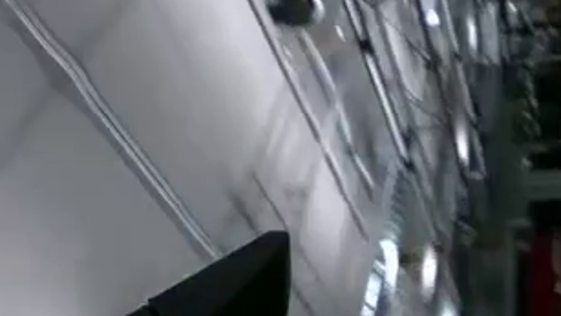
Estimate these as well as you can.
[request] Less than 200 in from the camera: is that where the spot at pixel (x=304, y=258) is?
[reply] Yep.
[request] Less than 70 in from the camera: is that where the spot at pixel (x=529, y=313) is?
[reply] Nope.
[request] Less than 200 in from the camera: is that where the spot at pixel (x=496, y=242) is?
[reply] Yep.
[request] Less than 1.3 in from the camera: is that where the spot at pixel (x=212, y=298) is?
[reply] Nope.
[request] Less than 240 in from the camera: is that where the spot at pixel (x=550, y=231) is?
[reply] Yep.
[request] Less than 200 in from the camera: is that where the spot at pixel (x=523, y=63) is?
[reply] Yep.
